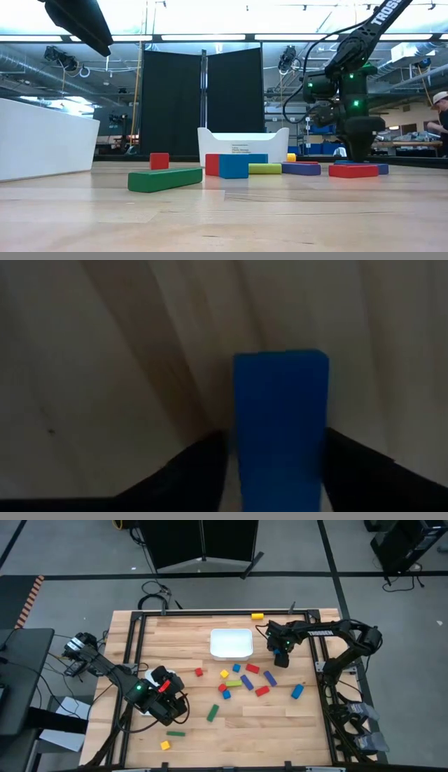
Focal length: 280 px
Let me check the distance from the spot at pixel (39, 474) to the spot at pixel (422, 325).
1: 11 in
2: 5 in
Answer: 2
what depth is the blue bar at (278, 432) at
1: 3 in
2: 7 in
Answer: 1
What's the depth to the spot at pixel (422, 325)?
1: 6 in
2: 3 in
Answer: 2
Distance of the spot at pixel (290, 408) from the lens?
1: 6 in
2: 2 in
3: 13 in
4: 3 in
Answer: 4
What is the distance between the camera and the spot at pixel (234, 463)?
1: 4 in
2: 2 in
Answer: 1
